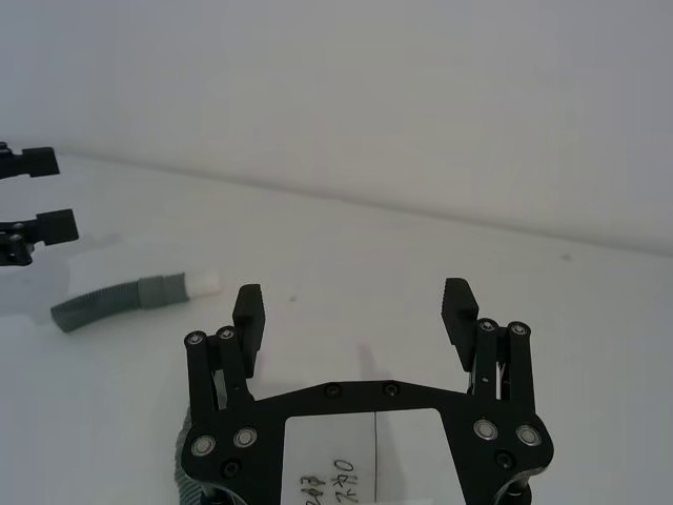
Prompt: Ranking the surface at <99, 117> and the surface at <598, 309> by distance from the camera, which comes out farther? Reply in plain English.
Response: Looks like the surface at <99, 117>.

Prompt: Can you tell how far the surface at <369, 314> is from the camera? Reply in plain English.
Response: 40.2 centimeters or so.

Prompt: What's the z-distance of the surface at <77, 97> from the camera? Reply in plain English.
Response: Its depth is about 58.3 centimeters.

